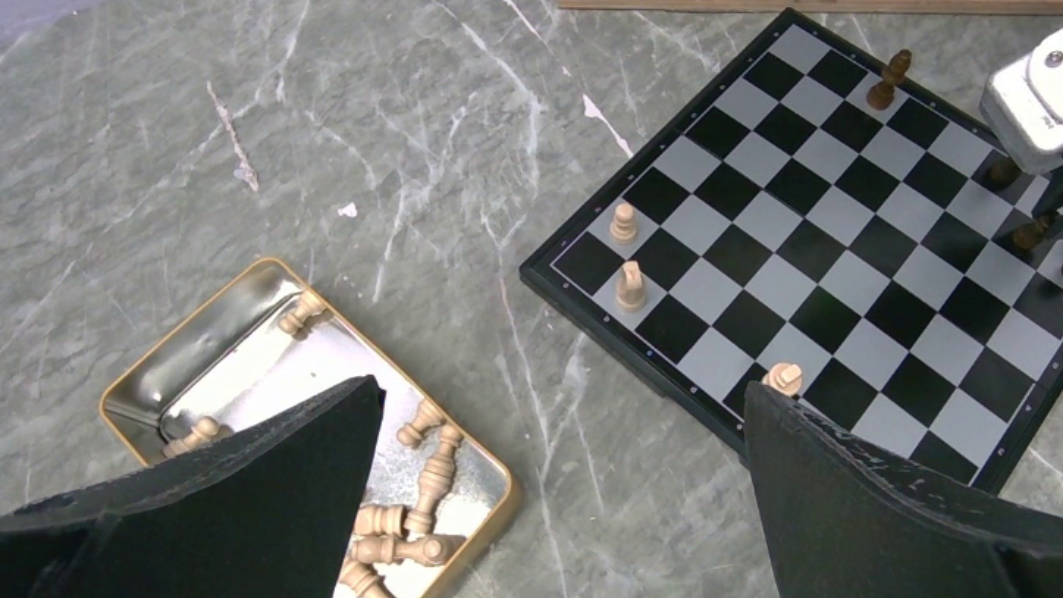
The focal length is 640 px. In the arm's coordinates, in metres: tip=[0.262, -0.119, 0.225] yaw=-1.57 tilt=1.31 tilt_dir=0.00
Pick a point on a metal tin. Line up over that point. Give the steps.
Metal tin: pixel (226, 369)
Going straight down, the gripper lands at: (574, 513)
Offset right in the picture: about -0.205 m
Offset up in the picture: about 0.076 m
Picture right, in the arm's axes = (cos(yaw), sin(yaw)) = (cos(-1.57), sin(-1.57)) = (0.001, -1.000)
Picture up, in the arm's axes = (-sin(yaw), cos(yaw)) = (1.000, 0.001)
Move = offset right * picture right + offset up * picture up = -0.205 * (0.001, -1.000) + 0.076 * (1.000, 0.001) = (0.076, 0.205) m
New position = tip + move = (0.262, -0.119) + (0.076, 0.205) = (0.338, 0.086) m
Length of the move = sqrt(0.076^2 + 0.205^2) = 0.219 m
Lined up before moving (within 0.02 m)? 0.219 >= 0.02, so no
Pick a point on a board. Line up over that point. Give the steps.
Board: pixel (827, 254)
Going straight down, the gripper lands at: (574, 513)
Offset right in the picture: about 0.150 m
Offset up in the picture: about 0.149 m
Picture right, in the arm's axes = (cos(yaw), sin(yaw)) = (cos(-1.57), sin(-1.57)) = (0.001, -1.000)
Picture up, in the arm's axes = (-sin(yaw), cos(yaw)) = (1.000, 0.001)
Move = offset right * picture right + offset up * picture up = 0.150 * (0.001, -1.000) + 0.149 * (1.000, 0.001) = (0.149, -0.150) m
New position = tip + move = (0.262, -0.119) + (0.149, -0.150) = (0.411, -0.269) m
Length of the move = sqrt(0.149^2 + (-0.150)^2) = 0.211 m
Lined up before moving (within 0.02 m)? 0.211 >= 0.02, so no
